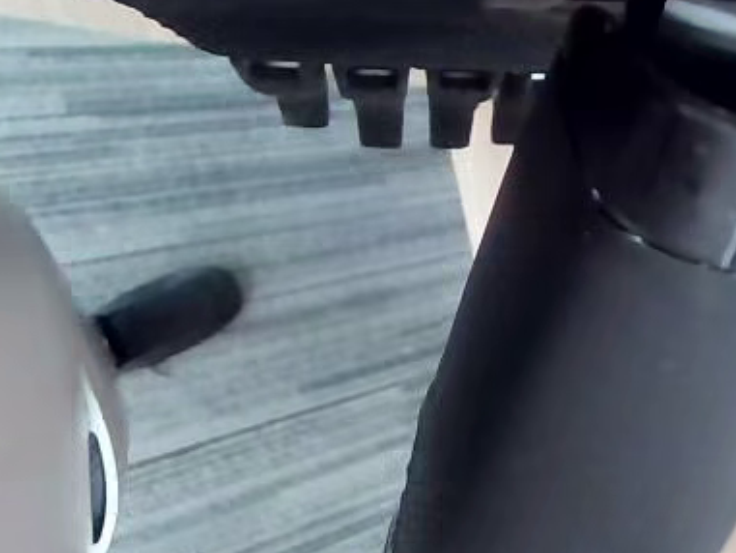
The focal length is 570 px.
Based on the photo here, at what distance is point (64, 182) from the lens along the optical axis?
0.577 meters

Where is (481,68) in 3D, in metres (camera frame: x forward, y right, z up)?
(0.083, 0.017, 0.031)

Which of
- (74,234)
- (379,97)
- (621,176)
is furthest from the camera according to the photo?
(74,234)

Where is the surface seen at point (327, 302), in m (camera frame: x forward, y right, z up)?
(0.632, -0.042, -0.026)

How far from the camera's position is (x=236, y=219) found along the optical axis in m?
0.614

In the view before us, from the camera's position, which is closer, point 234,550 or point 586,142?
point 586,142

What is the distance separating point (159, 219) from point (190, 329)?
0.366 feet

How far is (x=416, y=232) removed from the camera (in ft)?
2.177

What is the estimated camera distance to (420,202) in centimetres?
66.7

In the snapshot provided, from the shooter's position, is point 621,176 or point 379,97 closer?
point 621,176

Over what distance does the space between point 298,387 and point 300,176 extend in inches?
8.64

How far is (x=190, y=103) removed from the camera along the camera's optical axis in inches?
23.99

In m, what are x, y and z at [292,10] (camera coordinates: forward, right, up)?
(0.063, -0.008, 0.029)

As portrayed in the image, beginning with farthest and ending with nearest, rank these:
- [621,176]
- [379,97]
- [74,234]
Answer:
[74,234]
[379,97]
[621,176]

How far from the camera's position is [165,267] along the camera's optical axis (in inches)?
23.40

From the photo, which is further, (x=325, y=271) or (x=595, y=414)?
(x=325, y=271)

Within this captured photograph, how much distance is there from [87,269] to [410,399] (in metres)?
0.337

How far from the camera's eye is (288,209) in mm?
628

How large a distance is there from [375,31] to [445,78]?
0.145 ft

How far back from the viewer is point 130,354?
554mm

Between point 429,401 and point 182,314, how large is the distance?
537 millimetres

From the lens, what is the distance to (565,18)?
0.186 ft

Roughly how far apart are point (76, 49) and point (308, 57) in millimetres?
595
